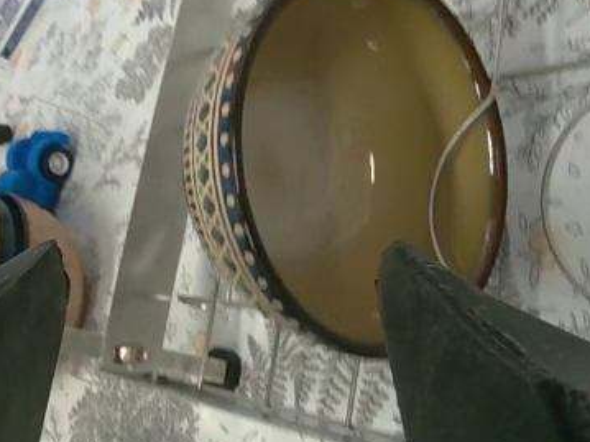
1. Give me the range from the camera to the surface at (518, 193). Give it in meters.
approximately 0.273 meters
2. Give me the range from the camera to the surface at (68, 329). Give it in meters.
approximately 0.433 meters
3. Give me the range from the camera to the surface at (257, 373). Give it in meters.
approximately 0.337 meters
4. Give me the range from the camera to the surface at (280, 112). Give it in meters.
approximately 0.212 meters
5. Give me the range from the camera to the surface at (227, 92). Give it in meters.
approximately 0.169 meters
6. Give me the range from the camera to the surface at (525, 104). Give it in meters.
approximately 0.280 meters
